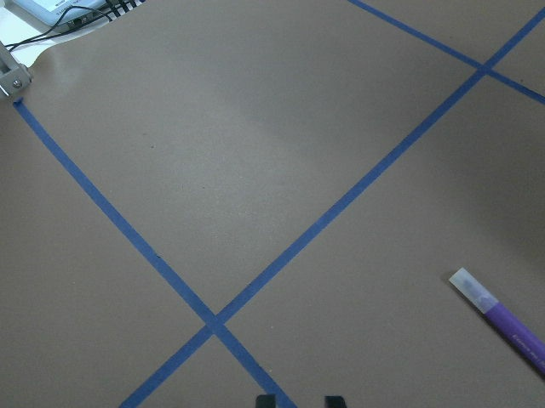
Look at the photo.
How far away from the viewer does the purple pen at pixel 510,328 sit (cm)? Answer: 30 cm
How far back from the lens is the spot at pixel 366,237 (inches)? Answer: 14 in
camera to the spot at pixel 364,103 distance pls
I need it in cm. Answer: 42 cm
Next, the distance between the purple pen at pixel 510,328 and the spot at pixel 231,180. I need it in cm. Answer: 27 cm
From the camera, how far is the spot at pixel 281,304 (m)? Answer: 0.32 m
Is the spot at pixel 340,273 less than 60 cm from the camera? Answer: yes
